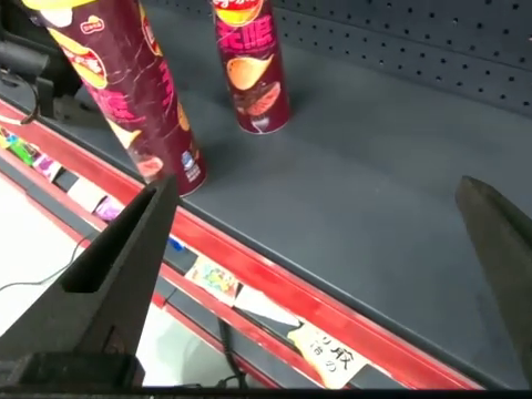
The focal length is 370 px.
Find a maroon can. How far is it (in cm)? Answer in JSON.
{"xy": [98, 28], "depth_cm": 22.1}
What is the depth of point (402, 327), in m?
0.28
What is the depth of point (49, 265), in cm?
134.5
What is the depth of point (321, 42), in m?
0.49
